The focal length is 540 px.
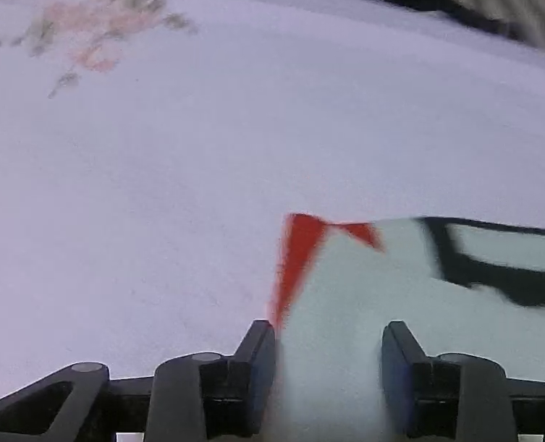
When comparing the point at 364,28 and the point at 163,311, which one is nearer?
the point at 163,311

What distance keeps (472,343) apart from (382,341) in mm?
34

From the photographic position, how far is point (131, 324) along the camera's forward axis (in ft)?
0.594

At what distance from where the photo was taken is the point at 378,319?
17.5 cm

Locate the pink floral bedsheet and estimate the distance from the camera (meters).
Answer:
(43, 175), 0.227 meters

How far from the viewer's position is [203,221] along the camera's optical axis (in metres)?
0.219

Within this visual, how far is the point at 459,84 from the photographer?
32.6 centimetres

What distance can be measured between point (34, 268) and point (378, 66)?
0.781 feet

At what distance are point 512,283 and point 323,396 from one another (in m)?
0.098

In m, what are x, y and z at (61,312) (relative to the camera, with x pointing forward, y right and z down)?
(0.181, -0.076, 0.032)

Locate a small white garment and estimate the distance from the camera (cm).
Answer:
(512, 312), 18.6 cm

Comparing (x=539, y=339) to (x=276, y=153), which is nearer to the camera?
(x=539, y=339)

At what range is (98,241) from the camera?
206mm

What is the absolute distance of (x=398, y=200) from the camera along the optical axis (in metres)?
0.240

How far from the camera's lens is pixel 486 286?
0.200m

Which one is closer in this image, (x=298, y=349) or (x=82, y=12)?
(x=298, y=349)

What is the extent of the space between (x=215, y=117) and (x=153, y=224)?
0.259 feet

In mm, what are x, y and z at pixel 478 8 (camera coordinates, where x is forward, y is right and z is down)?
(1244, 522, -550)

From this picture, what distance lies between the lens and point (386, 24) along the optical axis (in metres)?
0.376
